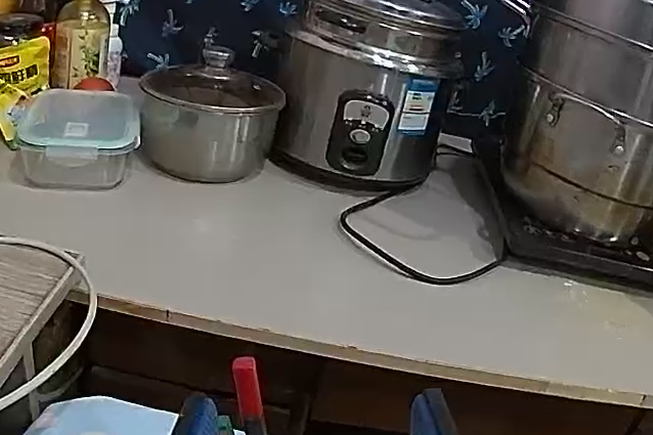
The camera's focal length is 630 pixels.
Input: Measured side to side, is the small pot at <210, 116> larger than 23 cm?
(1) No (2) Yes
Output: 1
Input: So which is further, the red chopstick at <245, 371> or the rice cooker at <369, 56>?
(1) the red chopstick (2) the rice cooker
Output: 2
